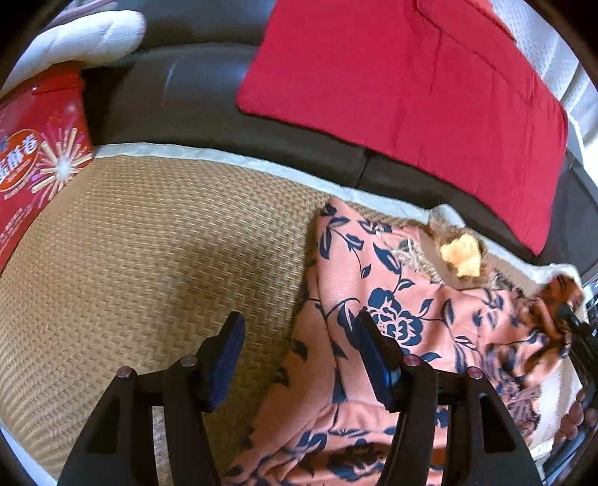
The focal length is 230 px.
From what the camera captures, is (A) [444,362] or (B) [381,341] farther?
(A) [444,362]

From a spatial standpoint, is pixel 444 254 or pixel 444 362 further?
pixel 444 254

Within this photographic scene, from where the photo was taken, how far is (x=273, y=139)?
0.300 meters

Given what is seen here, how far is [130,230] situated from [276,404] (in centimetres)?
20.5

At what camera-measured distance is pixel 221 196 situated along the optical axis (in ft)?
0.743

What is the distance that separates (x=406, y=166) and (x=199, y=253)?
1.028 feet

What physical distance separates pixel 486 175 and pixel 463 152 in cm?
6.9

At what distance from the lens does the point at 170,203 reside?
21.1 cm

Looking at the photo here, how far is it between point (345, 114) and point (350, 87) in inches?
1.64

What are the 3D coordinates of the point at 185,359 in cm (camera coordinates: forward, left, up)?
(7.2, 4.2, -3.9)

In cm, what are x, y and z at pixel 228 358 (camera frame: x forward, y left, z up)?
(8.3, 2.8, -4.1)

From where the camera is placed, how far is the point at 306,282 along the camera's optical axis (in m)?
0.187

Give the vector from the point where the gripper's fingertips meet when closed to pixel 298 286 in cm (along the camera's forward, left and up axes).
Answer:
(6.1, -0.1, 1.0)

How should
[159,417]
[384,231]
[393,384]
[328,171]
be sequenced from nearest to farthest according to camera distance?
[393,384], [159,417], [384,231], [328,171]

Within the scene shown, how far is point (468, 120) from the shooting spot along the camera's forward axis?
9.21 inches

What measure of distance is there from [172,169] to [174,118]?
4.31 inches

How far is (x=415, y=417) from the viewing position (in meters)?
0.048

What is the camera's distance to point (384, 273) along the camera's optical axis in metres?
0.192

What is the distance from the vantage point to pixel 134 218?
0.632 ft

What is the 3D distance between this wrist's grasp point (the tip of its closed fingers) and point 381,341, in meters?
0.056

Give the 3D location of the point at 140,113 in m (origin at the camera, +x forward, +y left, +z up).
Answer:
(0.252, 0.256, 0.234)

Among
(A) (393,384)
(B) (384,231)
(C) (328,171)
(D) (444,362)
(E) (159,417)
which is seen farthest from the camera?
(C) (328,171)

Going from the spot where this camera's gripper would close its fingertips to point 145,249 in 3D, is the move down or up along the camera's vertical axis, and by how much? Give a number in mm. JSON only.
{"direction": "up", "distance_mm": 41}

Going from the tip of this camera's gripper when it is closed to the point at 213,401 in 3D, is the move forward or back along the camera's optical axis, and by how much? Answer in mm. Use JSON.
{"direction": "back", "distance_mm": 68}

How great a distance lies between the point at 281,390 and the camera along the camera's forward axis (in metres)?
0.131

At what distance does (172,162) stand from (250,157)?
111 mm

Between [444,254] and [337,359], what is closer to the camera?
[337,359]
